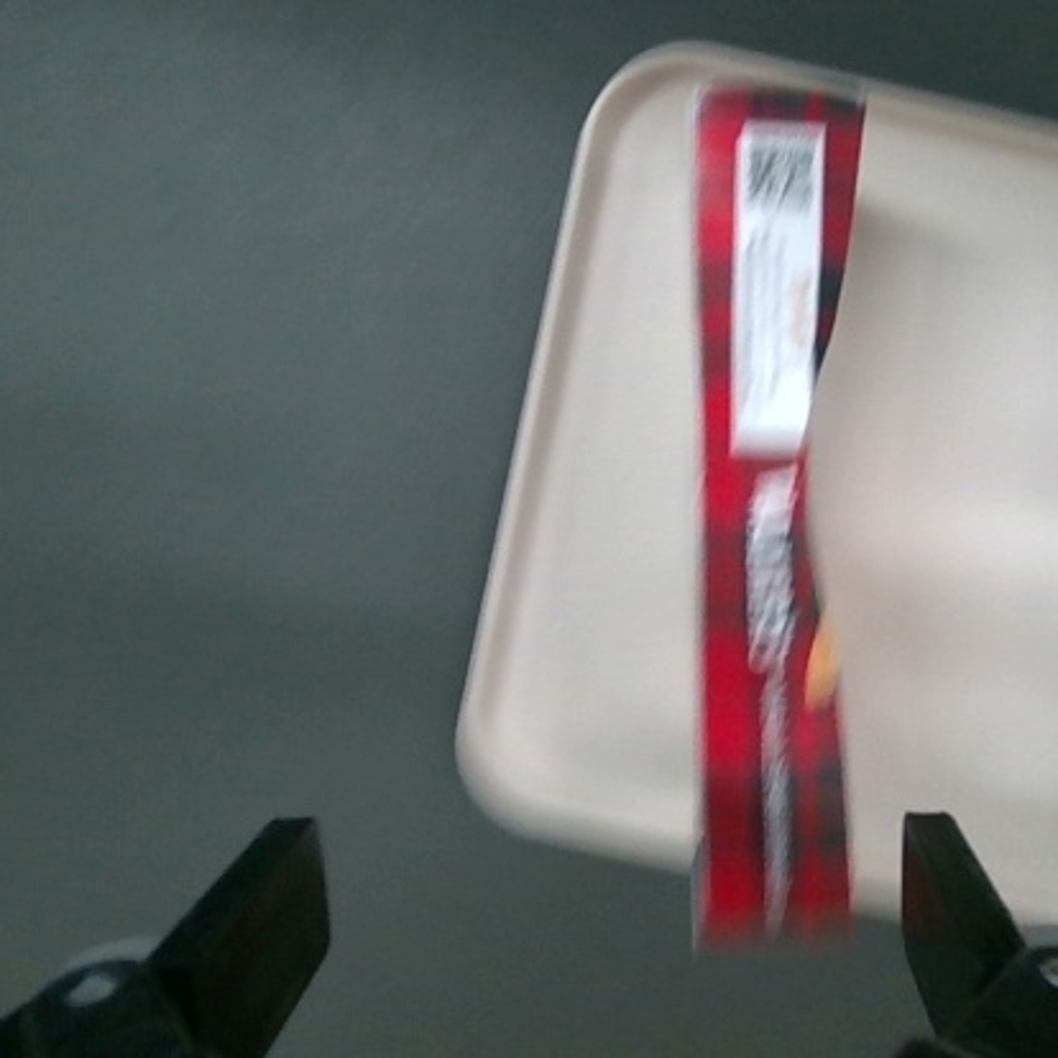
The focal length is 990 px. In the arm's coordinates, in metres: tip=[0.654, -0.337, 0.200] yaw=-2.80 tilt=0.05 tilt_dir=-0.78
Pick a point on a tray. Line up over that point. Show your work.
Tray: pixel (624, 568)
Spot straight below the gripper: (652, 588)
Offset right in the image ≈ -0.010 m
Offset up in the image ≈ 0.007 m
Image right, in the arm's axes = (cos(yaw), sin(yaw)) = (cos(-2.80), sin(-2.80)) = (-0.942, -0.335)
Image up, in the arm's axes = (-sin(yaw), cos(yaw)) = (0.335, -0.942)
Move = offset right · image right + offset up · image up = -0.010 · (-0.942, -0.335) + 0.007 · (0.335, -0.942) = (0.012, -0.003) m
New position = tip + move = (0.654, -0.337) + (0.012, -0.003) = (0.666, -0.340) m
Distance to move = √(0.012² + (-0.003)²) = 0.012 m
Lined up before the move (within 0.02 m)? 0.012 < 0.02, so yes
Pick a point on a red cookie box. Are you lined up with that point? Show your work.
Red cookie box: pixel (767, 520)
Spot straight below the gripper: (652, 588)
Offset right in the image ≈ 0.035 m
Offset up in the image ≈ 0.033 m
Image right, in the arm's axes = (cos(yaw), sin(yaw)) = (cos(-2.80), sin(-2.80)) = (-0.942, -0.335)
Image up, in the arm's axes = (-sin(yaw), cos(yaw)) = (0.335, -0.942)
Move = offset right · image right + offset up · image up = 0.035 · (-0.942, -0.335) + 0.033 · (0.335, -0.942) = (-0.022, -0.043) m
New position = tip + move = (0.654, -0.337) + (-0.022, -0.043) = (0.632, -0.380) m
Distance to move = √((-0.022)² + (-0.043)²) = 0.048 m
Lined up (within 0.02 m)? 0.048 ≥ 0.02, so no
